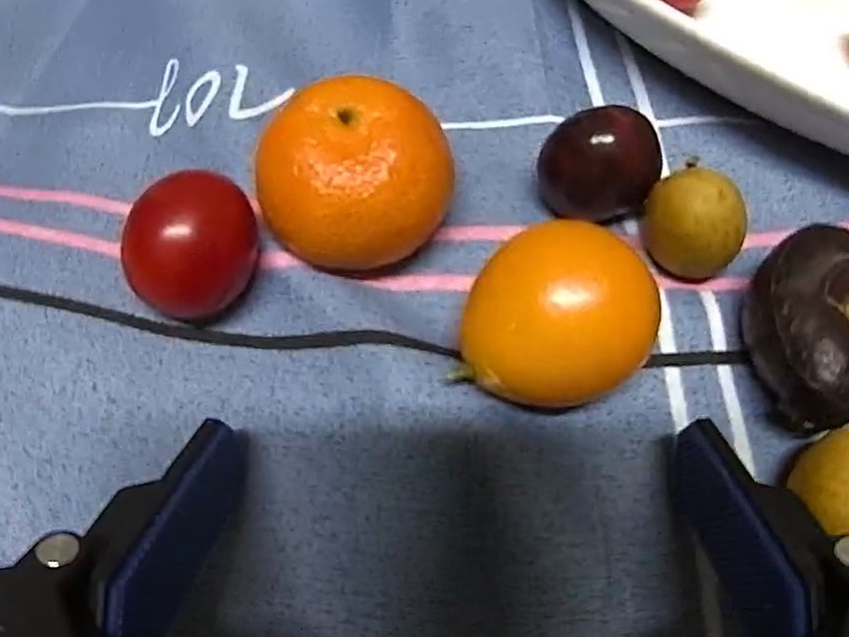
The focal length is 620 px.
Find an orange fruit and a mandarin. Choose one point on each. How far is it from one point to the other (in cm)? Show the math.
Orange fruit: at (558, 312), depth ≈ 10.6 cm
Mandarin: at (353, 185), depth ≈ 12.2 cm
Gap in the image plane ≈ 4.5 cm
Depth gap = 12.2 - 10.6 = 1.6 cm
Total distance = √(gap in the image plane² + depth gap²) = √(4.5² + 1.6²) = 4.8 cm
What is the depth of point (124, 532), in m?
0.07
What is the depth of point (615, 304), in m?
0.11
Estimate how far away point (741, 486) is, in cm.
8.8
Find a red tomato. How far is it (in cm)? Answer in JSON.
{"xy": [190, 245], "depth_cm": 11.7}
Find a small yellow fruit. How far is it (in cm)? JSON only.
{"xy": [844, 481], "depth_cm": 9.5}
